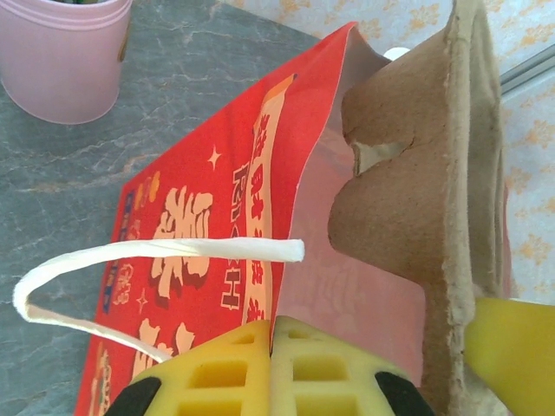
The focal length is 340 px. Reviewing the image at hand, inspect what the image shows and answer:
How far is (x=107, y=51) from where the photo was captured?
281mm

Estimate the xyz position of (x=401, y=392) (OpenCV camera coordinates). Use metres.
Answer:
(0.021, 0.031, 0.056)

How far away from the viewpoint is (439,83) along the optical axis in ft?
0.275

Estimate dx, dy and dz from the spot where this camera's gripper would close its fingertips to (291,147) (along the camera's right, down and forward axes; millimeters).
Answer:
(4, -53, 7)

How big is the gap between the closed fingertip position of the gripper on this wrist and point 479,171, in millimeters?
114

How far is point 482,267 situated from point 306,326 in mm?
95

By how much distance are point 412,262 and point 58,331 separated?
32.1 cm

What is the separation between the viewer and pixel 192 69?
43.7cm

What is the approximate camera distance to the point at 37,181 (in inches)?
12.63

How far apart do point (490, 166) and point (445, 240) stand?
0.091 metres

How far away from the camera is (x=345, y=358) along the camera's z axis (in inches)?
2.70

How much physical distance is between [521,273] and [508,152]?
0.811 ft

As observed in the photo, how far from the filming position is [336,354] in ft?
0.230

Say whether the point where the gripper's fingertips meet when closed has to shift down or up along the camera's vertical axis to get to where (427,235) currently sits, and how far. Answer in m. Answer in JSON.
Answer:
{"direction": "up", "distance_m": 0.028}

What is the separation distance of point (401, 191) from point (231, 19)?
49.6cm

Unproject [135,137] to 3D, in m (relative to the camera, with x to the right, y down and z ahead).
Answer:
(-0.152, -0.079, 0.377)

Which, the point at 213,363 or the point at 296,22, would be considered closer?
the point at 213,363

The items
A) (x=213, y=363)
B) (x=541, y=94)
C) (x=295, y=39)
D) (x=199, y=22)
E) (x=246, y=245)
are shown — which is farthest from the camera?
(x=541, y=94)

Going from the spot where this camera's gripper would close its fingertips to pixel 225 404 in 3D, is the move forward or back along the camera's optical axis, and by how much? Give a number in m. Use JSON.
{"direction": "back", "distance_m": 0.035}

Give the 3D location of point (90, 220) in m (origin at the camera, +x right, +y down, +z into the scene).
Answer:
(-0.179, 0.012, 0.333)

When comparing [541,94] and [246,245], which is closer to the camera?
[246,245]

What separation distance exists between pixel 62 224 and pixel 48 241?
0.062 feet

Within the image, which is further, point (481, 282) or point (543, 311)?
point (481, 282)

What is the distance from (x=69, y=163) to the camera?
33.8 cm

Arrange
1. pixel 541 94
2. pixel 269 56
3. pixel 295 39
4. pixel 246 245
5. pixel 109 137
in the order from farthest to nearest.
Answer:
1. pixel 541 94
2. pixel 295 39
3. pixel 269 56
4. pixel 109 137
5. pixel 246 245

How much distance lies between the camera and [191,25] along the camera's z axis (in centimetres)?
45.6

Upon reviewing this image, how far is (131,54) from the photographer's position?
0.403 m
